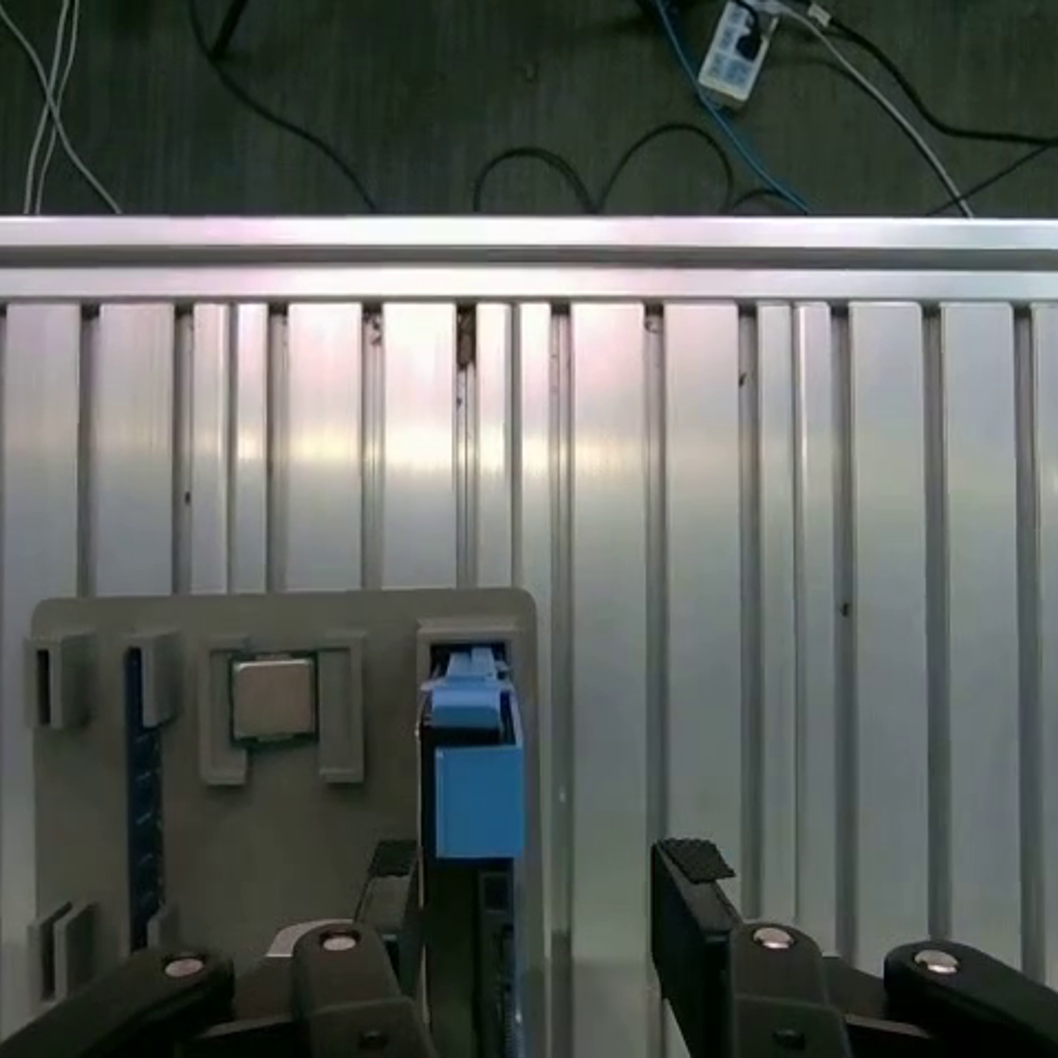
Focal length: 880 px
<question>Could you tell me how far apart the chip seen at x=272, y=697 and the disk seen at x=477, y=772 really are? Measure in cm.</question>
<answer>around 16.4 cm</answer>
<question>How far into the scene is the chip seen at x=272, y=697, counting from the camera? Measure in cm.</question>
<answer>around 34.8 cm</answer>
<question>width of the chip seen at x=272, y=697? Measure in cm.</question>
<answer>around 3.3 cm</answer>
